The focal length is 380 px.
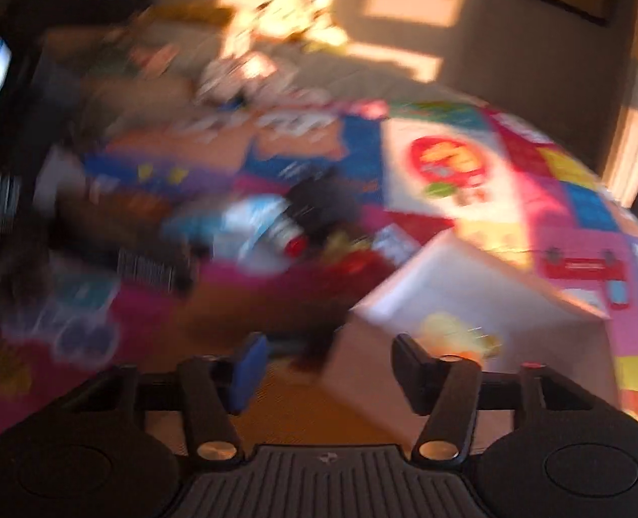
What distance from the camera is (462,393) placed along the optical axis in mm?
76

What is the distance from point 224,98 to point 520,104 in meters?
1.08

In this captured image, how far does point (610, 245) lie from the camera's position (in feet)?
1.45

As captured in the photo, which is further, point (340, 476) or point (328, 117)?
point (328, 117)

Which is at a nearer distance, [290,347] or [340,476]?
[340,476]

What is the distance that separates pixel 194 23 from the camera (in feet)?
5.25

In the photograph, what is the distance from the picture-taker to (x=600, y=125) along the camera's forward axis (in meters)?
1.01

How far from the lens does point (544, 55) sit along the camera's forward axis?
1058mm

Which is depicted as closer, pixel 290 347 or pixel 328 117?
pixel 290 347

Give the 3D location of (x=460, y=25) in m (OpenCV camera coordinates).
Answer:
(0.550, -0.917, 1.198)

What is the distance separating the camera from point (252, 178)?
1.488 ft

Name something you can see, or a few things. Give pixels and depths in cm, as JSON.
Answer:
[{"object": "box", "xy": [464, 294], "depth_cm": 37.1}]

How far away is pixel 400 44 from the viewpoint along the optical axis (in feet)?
4.42

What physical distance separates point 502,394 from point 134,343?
0.720 ft

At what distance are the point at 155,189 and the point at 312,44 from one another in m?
1.21

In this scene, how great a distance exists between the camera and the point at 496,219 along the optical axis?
474 mm

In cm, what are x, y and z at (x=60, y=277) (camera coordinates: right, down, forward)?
(-20.3, 1.5, 24.5)

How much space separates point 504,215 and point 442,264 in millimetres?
173
